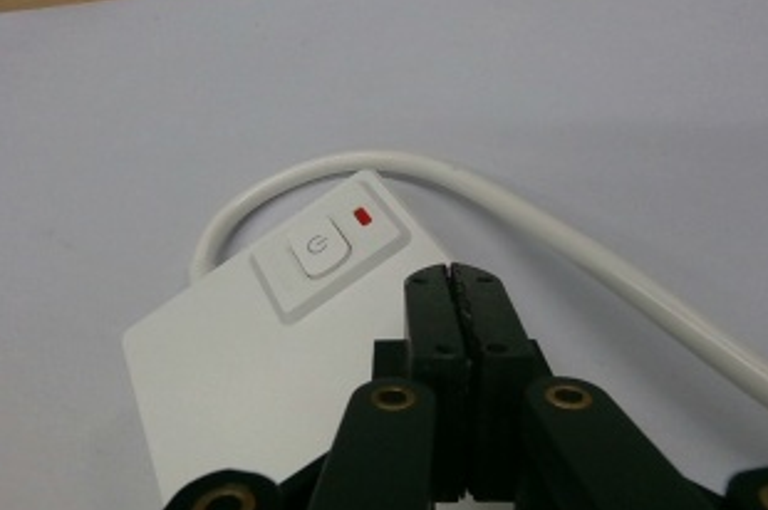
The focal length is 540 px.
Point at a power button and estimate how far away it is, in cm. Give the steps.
Pixel: (318, 243)
Endpoints: (299, 258), (339, 233)
Size in pixels = √((339 - 299)² + (258 - 233)²) = 47 px
Actual size ≈ 1.2 cm
Depth = focal length · actual size / size in pixels = 540 · 1.2 / 47 = 13.8 cm
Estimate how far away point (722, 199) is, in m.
0.143
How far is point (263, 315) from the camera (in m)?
0.135
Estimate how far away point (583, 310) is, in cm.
13.8
